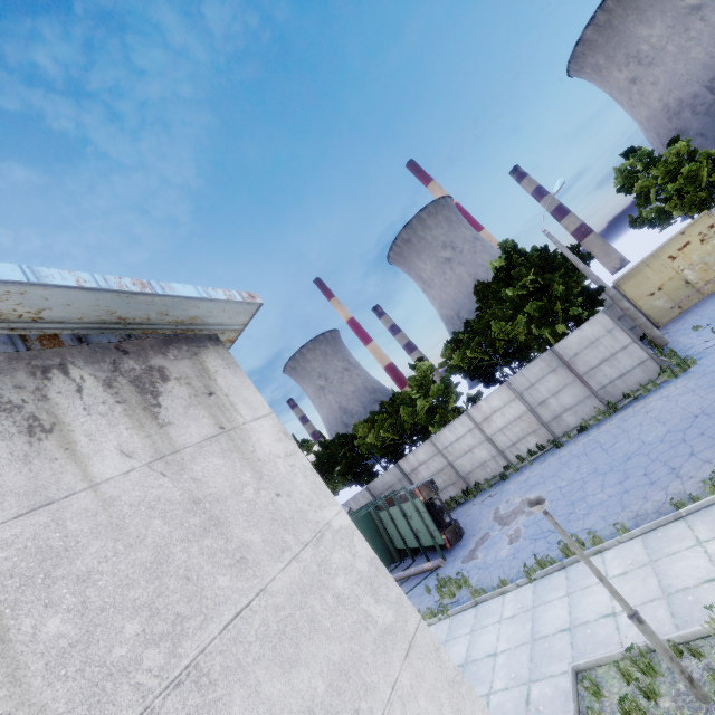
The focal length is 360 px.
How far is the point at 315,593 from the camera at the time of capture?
3195 mm

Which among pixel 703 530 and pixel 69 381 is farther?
pixel 703 530

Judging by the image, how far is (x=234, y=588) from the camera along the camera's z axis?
279 centimetres

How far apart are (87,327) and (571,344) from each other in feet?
61.9

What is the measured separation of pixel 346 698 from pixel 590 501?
37.7ft

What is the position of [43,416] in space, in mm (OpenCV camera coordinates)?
(-2385, 445, 2711)

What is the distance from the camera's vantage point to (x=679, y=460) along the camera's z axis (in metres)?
9.95

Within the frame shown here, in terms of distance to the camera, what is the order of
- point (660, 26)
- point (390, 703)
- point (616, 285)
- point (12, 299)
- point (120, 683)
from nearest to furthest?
point (120, 683), point (12, 299), point (390, 703), point (616, 285), point (660, 26)

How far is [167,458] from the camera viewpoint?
10.2 feet

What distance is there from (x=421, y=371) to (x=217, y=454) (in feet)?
64.8

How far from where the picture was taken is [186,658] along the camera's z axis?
7.66 ft

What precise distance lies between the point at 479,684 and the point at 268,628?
832 cm

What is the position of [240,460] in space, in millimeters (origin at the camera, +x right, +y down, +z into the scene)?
(-1174, 1039, 3596)

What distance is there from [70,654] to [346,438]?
100 ft

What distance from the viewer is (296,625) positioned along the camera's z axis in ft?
9.57

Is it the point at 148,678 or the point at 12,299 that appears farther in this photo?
the point at 12,299

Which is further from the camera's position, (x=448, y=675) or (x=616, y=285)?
(x=616, y=285)

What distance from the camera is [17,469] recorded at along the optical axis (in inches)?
94.6

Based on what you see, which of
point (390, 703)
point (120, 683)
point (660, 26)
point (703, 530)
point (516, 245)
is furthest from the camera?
point (660, 26)

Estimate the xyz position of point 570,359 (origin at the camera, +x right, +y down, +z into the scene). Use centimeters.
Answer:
(1030, 8, 1730)

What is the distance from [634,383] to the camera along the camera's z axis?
16.3 meters

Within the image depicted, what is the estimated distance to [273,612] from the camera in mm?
2861

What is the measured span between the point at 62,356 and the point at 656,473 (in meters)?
13.6
